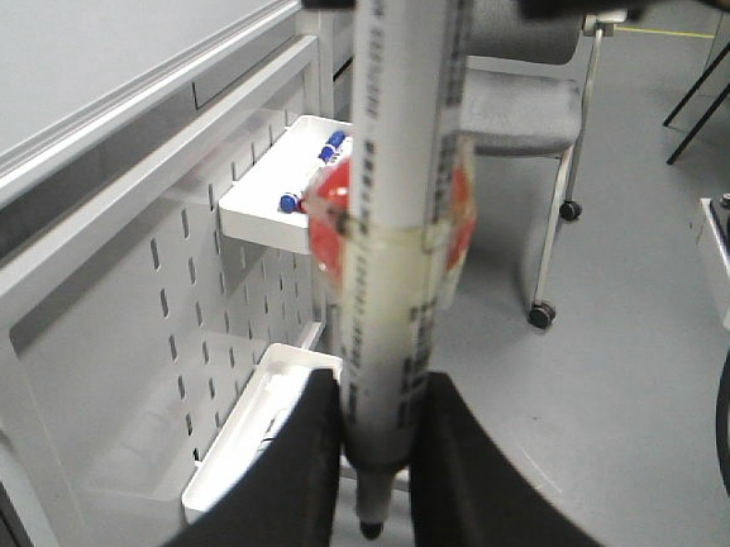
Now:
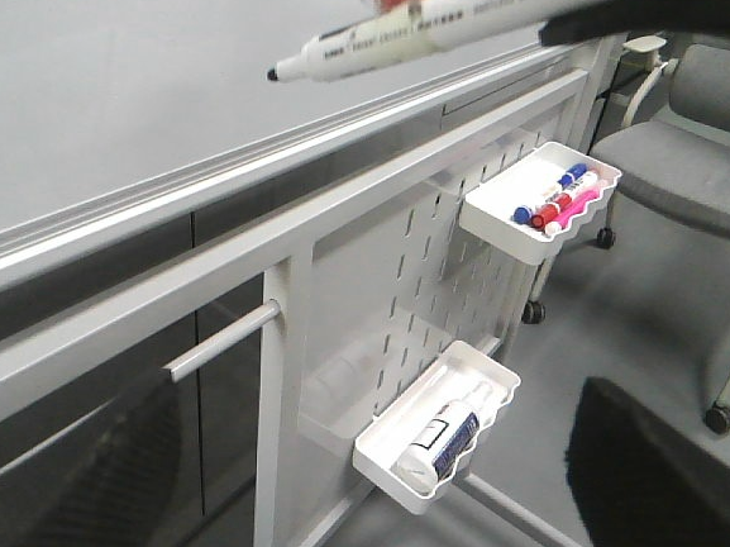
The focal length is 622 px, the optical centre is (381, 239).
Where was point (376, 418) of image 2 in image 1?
[200, 463]
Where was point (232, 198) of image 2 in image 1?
out of view
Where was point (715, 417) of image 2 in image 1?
[537, 315]
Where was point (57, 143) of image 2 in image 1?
out of view
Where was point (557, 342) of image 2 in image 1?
hidden
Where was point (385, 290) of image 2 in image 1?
[153, 334]
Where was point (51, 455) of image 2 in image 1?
on the gripper
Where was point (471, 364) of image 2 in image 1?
[293, 362]
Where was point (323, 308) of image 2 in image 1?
[66, 391]
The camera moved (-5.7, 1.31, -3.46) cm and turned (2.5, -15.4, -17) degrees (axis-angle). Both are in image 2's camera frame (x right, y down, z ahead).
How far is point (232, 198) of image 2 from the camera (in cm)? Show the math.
Match in image 1: out of view, so can't triangulate
Depth: about 29.8 cm
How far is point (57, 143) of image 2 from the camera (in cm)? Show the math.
Match in image 1: out of view, so can't triangulate
Depth: about 21.1 cm
